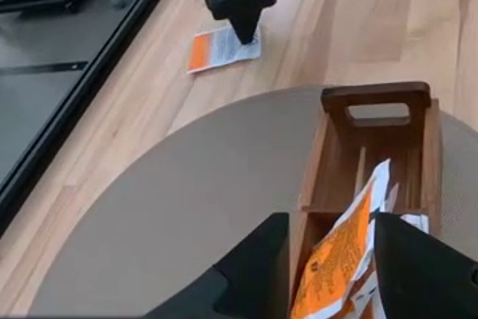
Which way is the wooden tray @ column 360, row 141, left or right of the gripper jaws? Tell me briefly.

Confirmed: right.

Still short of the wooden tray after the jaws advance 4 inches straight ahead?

Yes.

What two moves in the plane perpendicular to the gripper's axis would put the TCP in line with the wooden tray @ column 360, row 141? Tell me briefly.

Move the gripper 1.4 inches right and 1.5 inches down.

